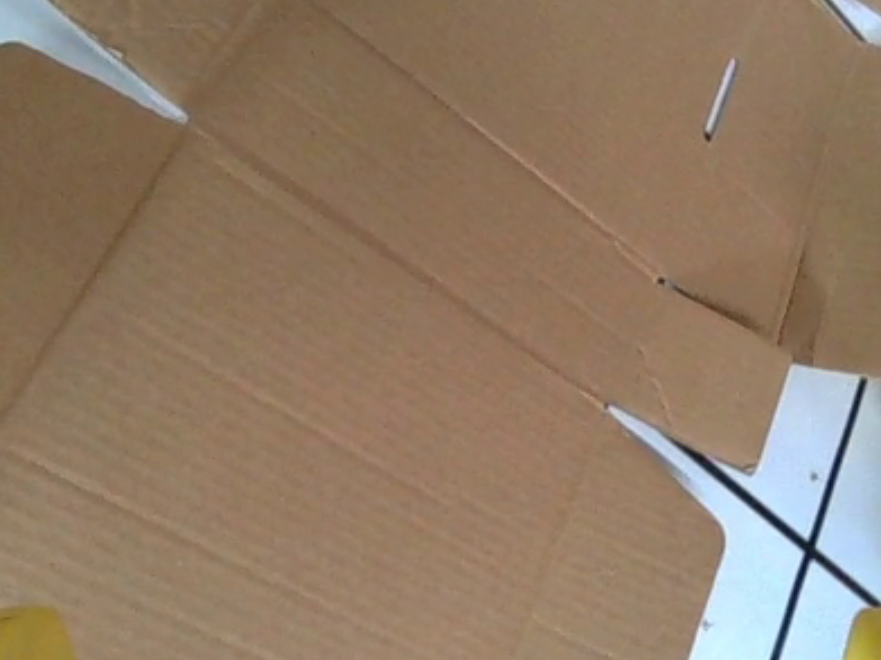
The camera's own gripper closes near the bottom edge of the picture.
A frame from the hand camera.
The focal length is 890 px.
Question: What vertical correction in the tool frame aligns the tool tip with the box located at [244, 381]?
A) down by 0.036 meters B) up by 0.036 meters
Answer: A

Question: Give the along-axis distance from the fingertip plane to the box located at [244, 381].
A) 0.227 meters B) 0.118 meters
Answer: B

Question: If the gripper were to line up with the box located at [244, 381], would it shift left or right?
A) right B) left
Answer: B

